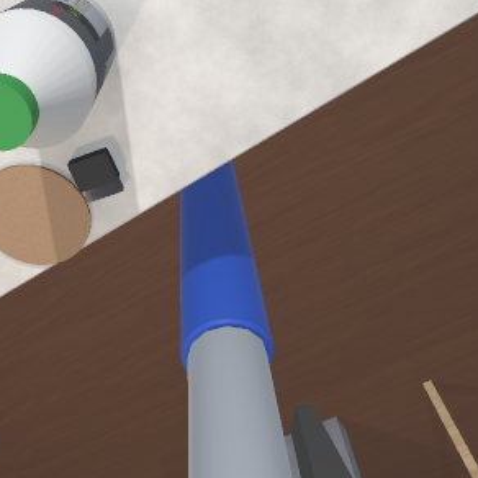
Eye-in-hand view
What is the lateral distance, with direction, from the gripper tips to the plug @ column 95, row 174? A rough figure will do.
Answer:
Left 2 inches.
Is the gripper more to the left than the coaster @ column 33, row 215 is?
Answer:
No.
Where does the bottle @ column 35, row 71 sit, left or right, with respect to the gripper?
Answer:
Left.
